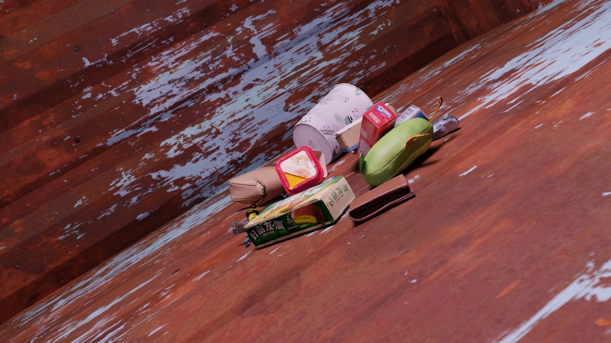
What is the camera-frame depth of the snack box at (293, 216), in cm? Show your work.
Edges: (248, 237), (352, 191)
Actual span parallel to the image plane ≈ 25.1 cm
Span in the image = sqrt((352 - 248)^2 + (237 - 191)^2) = 114 px
Focal length ≈ 440 px
Depth = focal length * actual span / span in the image = 440 * 25.1 / 114 = 96.9 cm
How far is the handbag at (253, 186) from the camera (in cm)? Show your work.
Edges: (230, 198), (280, 179)
Actual span parallel to the image plane ≈ 15.9 cm
Span in the image = sqrt((280 - 230)^2 + (198 - 179)^2) = 53 px
Depth = focal length * actual span / span in the image = 440 * 15.9 / 53 = 132.0 cm
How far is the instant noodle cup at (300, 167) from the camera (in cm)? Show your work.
Edges: (280, 180), (318, 159)
Actual span parallel to the image plane ≈ 12.1 cm
Span in the image = sqrt((318 - 280)^2 + (180 - 159)^2) = 43 px
Depth = focal length * actual span / span in the image = 440 * 12.1 / 43 = 123.8 cm
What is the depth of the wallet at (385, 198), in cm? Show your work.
Edges: (349, 217), (409, 184)
Actual span parallel to the image plane ≈ 12.6 cm
Span in the image = sqrt((409 - 349)^2 + (217 - 184)^2) = 68 px
Depth = focal length * actual span / span in the image = 440 * 12.6 / 68 = 81.5 cm
